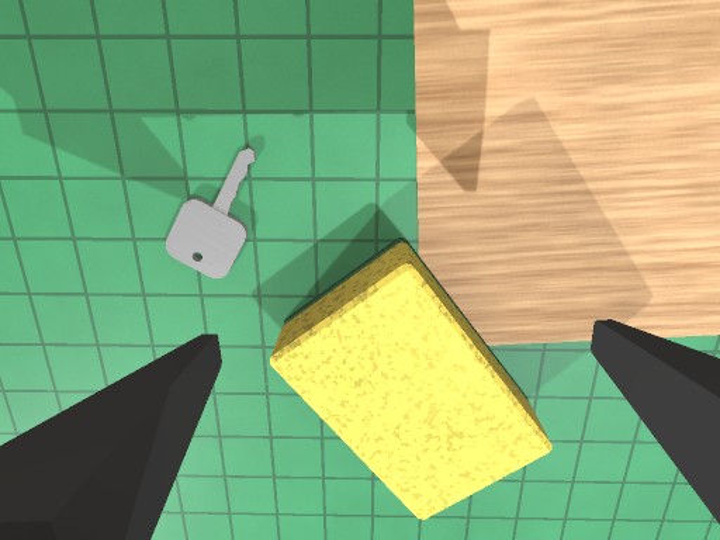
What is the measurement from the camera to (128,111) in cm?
16.8

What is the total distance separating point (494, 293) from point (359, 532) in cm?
14.5

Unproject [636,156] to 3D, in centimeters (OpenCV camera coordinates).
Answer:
(10.1, -4.1, 16.9)

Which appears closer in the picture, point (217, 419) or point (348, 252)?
point (348, 252)

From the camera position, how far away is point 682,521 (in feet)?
0.76

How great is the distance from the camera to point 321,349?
0.533 feet

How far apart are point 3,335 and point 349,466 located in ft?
0.54

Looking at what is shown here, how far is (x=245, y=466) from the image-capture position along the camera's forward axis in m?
0.22

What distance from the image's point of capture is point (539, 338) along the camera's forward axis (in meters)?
0.20

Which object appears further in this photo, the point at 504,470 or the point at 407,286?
the point at 504,470

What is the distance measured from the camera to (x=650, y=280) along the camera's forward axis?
0.611 feet

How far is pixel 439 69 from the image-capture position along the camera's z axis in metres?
0.16

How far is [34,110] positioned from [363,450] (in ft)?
0.57

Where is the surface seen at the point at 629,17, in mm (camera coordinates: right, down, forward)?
(89, -84, 154)

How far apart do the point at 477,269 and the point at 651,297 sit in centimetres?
7.3

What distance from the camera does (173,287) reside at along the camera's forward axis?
0.19 meters
